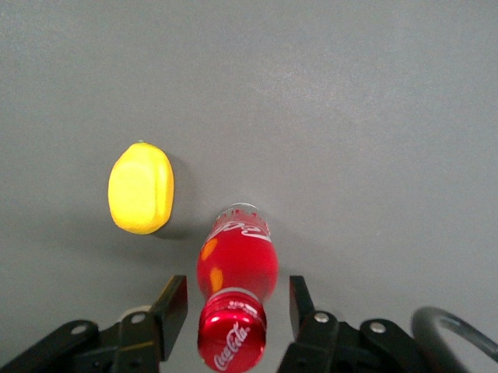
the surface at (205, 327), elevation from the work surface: 0.184 metres
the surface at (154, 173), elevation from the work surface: 0.038 metres
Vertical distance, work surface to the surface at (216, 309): 0.182 metres
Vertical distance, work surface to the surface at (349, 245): 0.000 metres
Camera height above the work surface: 0.289 metres
